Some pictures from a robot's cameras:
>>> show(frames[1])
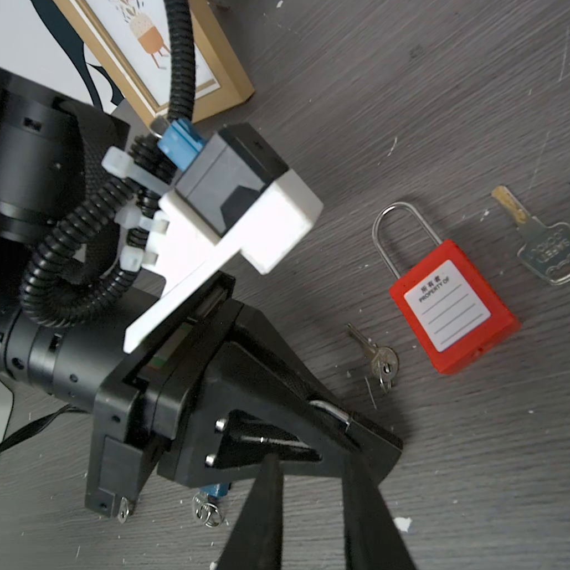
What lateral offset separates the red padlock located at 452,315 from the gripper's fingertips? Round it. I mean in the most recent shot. That's 6 cm to the right.
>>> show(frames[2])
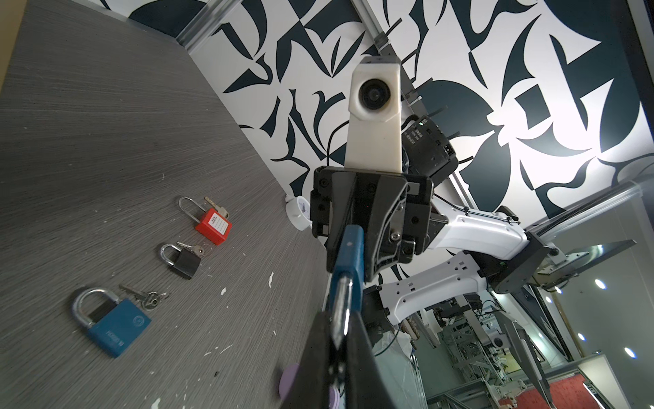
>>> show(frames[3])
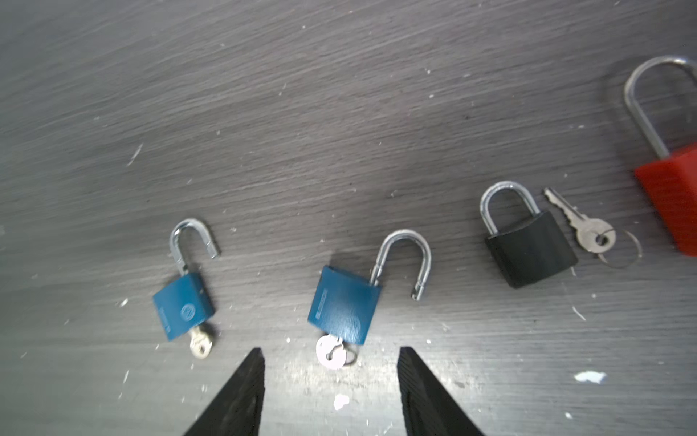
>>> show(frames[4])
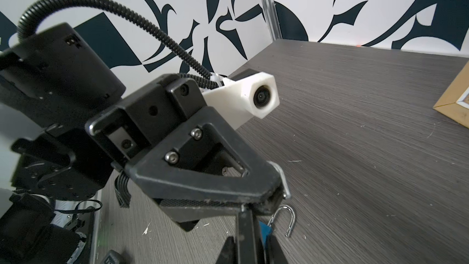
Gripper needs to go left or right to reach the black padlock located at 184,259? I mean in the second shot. Left, as far as I can tell.
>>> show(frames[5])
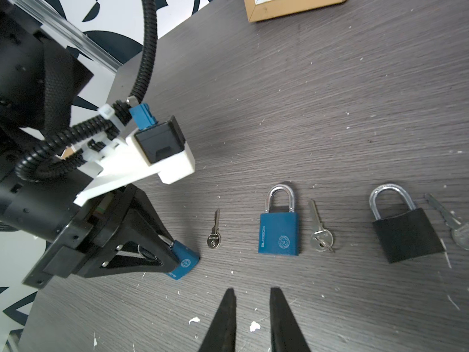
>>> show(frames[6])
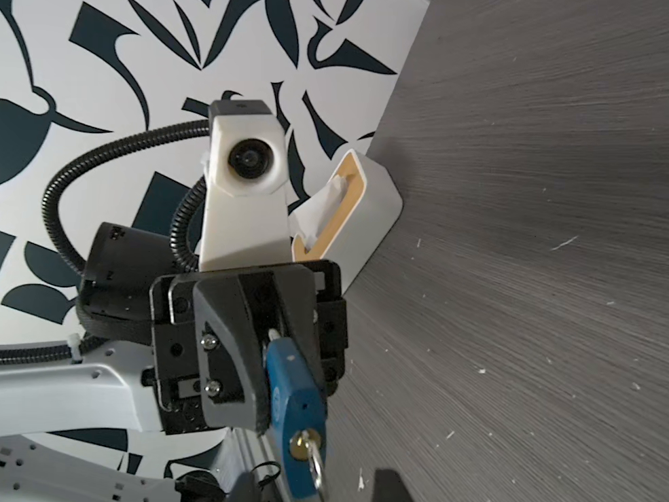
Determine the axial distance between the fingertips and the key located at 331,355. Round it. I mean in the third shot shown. 4 cm.
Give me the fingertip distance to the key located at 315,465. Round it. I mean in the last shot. About 5 cm from the key located at 315,465.
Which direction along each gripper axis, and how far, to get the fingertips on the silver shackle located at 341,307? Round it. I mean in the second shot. 0 cm to the right, 2 cm up and 1 cm back, gripper frame.
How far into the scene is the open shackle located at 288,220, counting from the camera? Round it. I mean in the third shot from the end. Around 25 cm.
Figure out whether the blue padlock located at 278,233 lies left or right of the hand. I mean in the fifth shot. Going by the photo, right.
